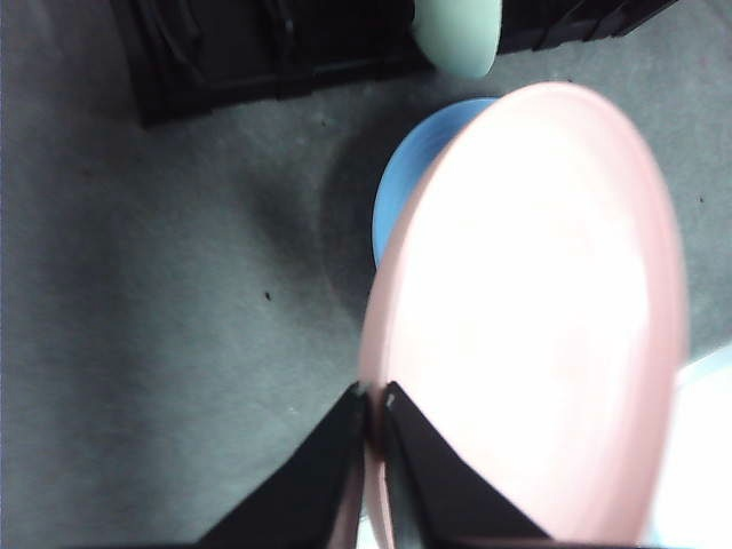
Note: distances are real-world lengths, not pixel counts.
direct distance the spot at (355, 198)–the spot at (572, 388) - 0.193 m
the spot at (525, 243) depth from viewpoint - 0.194 m
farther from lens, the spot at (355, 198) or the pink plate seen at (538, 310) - The spot at (355, 198)
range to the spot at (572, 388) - 0.219 m
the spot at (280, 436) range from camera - 0.321 m
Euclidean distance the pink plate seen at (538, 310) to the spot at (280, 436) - 0.190 m
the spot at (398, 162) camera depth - 0.337 m
